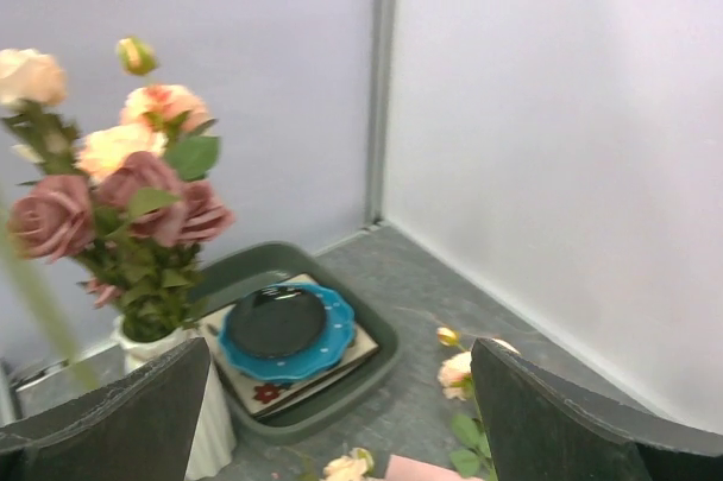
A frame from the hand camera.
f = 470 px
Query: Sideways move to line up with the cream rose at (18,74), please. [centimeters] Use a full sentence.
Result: The lateral move that lines the hand up with the cream rose at (18,74) is 23.8 cm left.
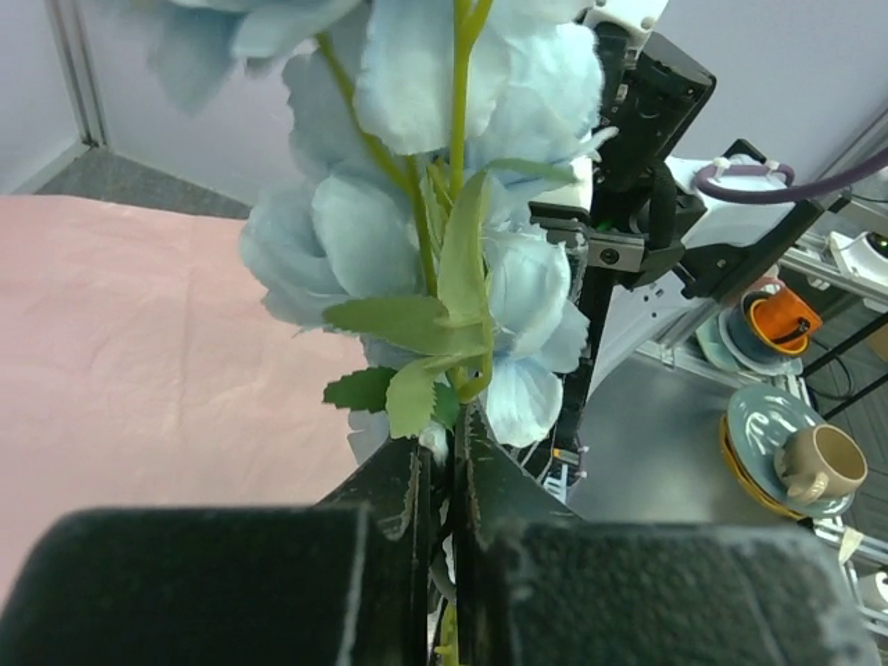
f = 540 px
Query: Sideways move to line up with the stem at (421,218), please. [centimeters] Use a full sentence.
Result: The lateral move that lines the hand up with the stem at (421,218) is 0.5 cm left.
